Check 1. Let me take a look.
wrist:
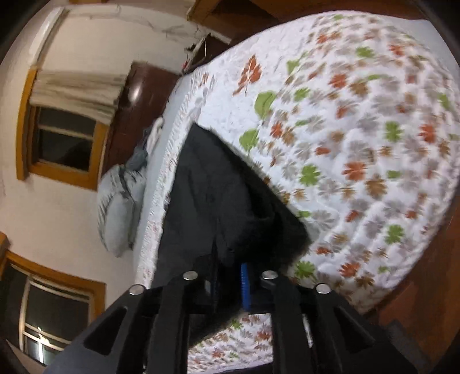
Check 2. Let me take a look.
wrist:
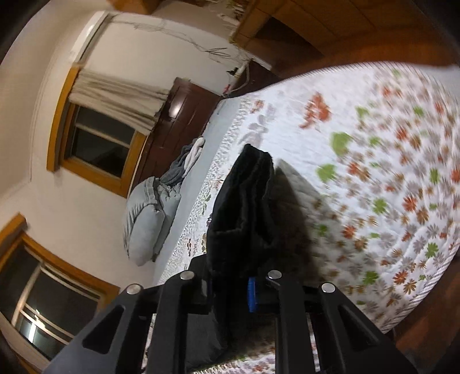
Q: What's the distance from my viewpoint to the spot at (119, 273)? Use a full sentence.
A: The spot at (119, 273) is at a depth of 174.7 centimetres.
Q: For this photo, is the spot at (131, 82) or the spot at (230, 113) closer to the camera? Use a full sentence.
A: Comparing the spot at (131, 82) and the spot at (230, 113), the smaller distance from the camera belongs to the spot at (230, 113).
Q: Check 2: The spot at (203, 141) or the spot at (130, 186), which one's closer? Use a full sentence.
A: The nearer to the camera, of the spot at (130, 186) and the spot at (203, 141), is the spot at (203, 141).
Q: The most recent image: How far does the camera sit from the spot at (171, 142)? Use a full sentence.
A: The camera is separated from the spot at (171, 142) by 192.6 centimetres.
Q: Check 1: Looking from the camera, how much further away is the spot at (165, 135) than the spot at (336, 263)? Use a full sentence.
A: The depth gap between the spot at (336, 263) and the farther spot at (165, 135) is 86.7 centimetres.
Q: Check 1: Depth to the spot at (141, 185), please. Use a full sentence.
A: The scene depth at the spot at (141, 185) is 133.6 centimetres.
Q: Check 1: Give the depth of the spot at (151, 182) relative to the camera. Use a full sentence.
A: In camera coordinates, the spot at (151, 182) has a depth of 104.0 centimetres.
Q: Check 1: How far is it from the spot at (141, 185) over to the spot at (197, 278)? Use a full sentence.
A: A string stretched from the spot at (141, 185) to the spot at (197, 278) would measure 145.9 centimetres.
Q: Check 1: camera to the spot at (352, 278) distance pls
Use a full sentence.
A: The range from the camera to the spot at (352, 278) is 7.6 centimetres.
